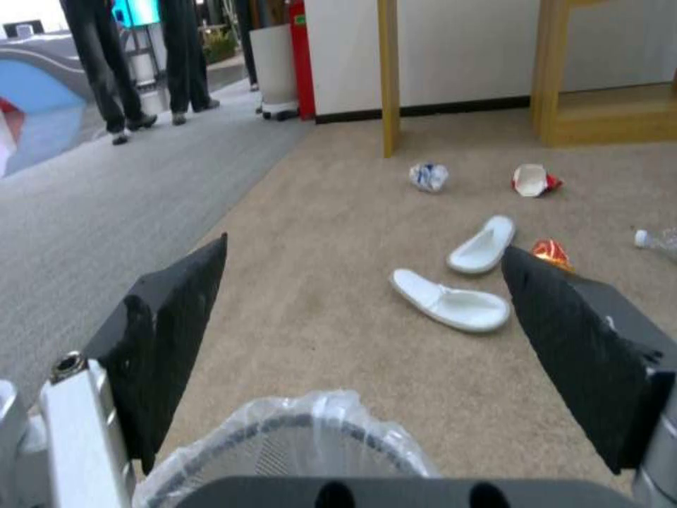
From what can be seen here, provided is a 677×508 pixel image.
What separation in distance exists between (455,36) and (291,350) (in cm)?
174.1

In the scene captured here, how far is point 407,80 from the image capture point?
205.5cm

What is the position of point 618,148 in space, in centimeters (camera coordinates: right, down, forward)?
(102.1, -30.5, 127.8)

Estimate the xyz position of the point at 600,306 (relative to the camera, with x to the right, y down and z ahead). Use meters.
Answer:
(0.068, 0.009, 0.092)

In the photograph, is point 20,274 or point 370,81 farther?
point 370,81

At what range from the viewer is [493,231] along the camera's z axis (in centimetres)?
89.8

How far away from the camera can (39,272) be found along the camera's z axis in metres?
1.223

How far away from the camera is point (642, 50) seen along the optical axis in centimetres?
169.0

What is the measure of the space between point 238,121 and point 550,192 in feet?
7.676

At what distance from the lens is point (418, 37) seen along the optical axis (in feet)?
6.443

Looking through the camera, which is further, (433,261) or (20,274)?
(20,274)

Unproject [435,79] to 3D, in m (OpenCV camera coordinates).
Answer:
(0.548, -0.777, 2.007)

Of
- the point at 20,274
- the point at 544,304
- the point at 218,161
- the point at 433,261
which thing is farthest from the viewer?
the point at 218,161

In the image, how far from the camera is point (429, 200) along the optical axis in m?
1.191

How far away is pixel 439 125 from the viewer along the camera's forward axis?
1859mm

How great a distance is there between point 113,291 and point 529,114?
1.902 m

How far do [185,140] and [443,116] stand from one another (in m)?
1.782

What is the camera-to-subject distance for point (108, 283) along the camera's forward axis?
1094mm

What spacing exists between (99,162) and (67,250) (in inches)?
51.28

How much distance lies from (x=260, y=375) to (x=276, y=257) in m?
0.393

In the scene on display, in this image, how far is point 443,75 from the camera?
198.6cm

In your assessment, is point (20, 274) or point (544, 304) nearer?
point (544, 304)

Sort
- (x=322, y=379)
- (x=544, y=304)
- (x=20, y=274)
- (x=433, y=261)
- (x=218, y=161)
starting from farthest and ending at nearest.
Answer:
(x=218, y=161) → (x=20, y=274) → (x=433, y=261) → (x=322, y=379) → (x=544, y=304)
